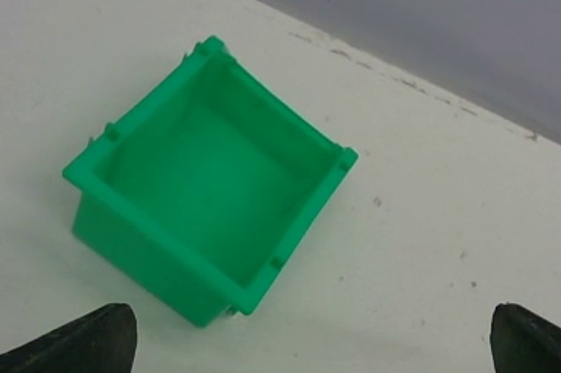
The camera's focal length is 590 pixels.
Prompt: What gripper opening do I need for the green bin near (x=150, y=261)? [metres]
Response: 0.120

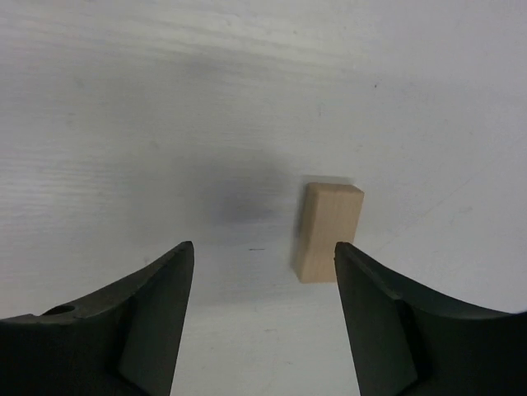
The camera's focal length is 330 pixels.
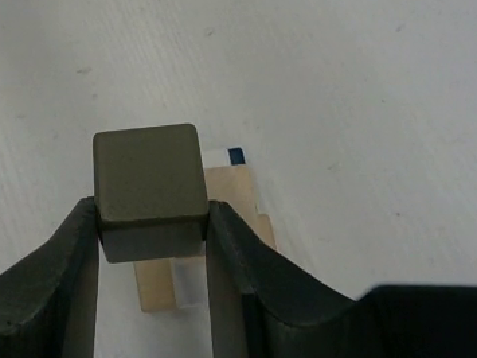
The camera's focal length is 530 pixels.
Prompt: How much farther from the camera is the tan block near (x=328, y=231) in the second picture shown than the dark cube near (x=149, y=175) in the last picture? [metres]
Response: 0.055

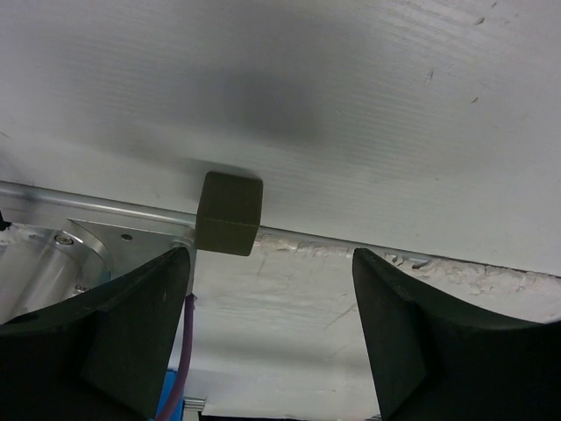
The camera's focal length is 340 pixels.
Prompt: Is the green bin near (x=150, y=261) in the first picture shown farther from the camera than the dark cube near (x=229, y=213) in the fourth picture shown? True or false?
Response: true

